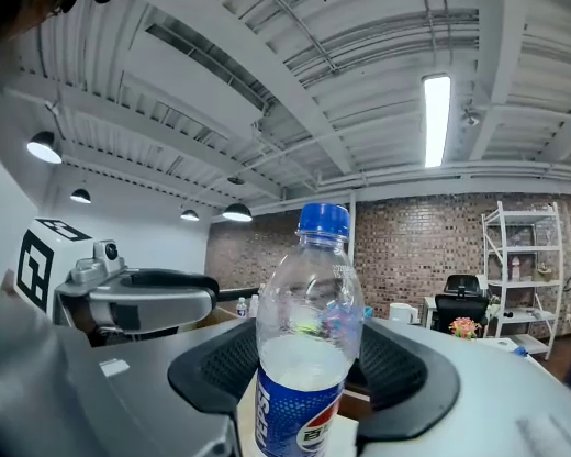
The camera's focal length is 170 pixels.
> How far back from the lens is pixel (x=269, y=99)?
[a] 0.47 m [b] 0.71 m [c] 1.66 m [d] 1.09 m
[c] 1.66 m
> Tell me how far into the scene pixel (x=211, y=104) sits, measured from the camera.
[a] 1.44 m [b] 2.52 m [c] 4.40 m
[a] 1.44 m
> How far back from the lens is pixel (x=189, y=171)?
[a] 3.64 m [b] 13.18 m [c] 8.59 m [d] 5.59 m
[a] 3.64 m
